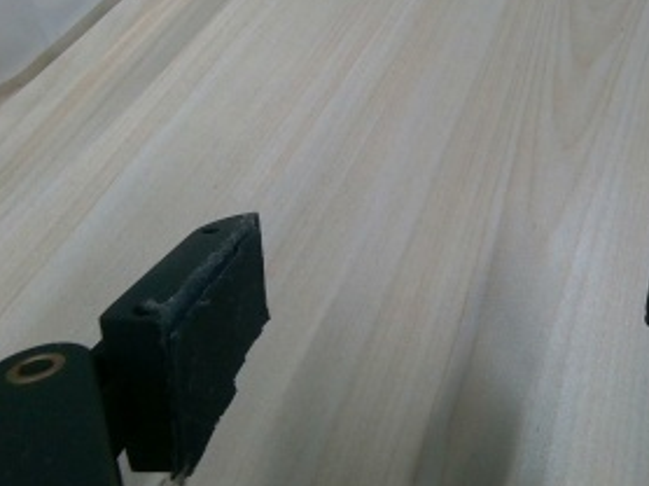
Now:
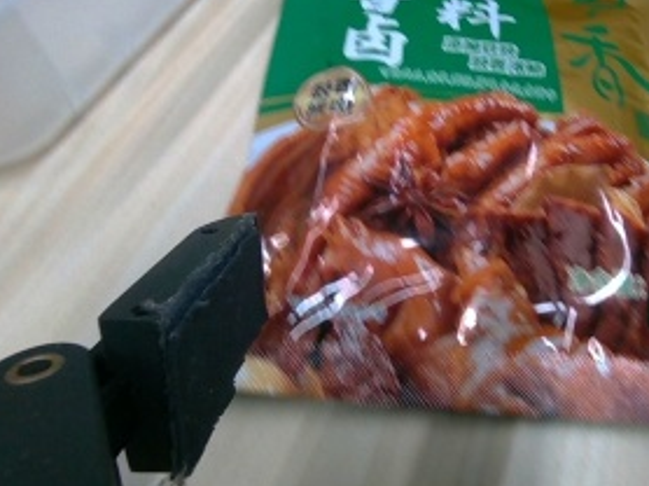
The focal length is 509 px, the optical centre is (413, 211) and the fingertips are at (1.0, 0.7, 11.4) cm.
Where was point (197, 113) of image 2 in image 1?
[176, 56]
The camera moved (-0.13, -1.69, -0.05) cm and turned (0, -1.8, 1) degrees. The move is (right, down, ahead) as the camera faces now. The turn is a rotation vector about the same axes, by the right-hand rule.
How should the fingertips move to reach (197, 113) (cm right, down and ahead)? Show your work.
Same point in image 1: (176, 56)
Lens distortion: small
With the camera's turn undone = (176, 56) rotated by (0, 1.8, -1) degrees = (193, 62)
Disparity in y = 62 - 113 = -51 px
Pixels from centre = 62 - 211 = -149 px
Depth = (focal length * move down - pixels from centre * move ahead) / disparity = (509 * (-1.69) - (-149) * (-0.05)) / (-51) = (-860.21 - 7.45) / (-51) = -867.66 / (-51) = 17.0 cm
Right of the camera = (x - centre x) * depth / focal length = (197 - 413) * 17.0 / 509 = -7.2 cm
Down from the camera = (y - centre y) * depth / focal length = (113 - 211) * 17.0 / 509 = -3.3 cm
Offset = (right, down, depth) - fingertips = (-7.2, -3.3, 17.0) - (1.0, 0.7, 11.4) = (-8.2, -4.0, 5.6) cm
Would closing now pinch that exact spot? no
